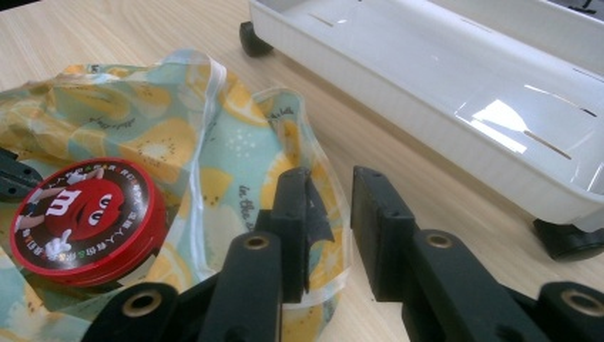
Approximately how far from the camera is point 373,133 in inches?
11.30

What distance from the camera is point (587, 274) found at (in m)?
0.219

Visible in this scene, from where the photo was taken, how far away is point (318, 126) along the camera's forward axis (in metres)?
0.290

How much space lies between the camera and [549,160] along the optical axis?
23.1cm

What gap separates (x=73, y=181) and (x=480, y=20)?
1.284 ft

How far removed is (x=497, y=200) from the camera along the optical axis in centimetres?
25.1

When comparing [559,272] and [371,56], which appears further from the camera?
[371,56]

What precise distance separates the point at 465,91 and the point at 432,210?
0.370 feet

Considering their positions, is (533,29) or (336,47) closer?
(336,47)

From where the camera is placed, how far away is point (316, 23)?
320 mm

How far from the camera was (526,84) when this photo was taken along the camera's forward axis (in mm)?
280

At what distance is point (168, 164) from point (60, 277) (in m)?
0.067

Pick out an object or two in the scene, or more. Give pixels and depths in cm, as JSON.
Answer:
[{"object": "tin", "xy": [86, 217], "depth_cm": 13.2}, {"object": "bag", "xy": [143, 121], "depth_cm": 18.0}]

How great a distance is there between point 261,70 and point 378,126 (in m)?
0.138

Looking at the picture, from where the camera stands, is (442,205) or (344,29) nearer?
(442,205)

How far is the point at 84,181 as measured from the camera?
0.495ft

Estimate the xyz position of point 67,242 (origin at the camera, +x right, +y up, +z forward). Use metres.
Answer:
(-0.093, -0.029, 0.122)

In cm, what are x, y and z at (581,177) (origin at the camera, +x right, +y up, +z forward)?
(20.2, -0.5, 22.1)
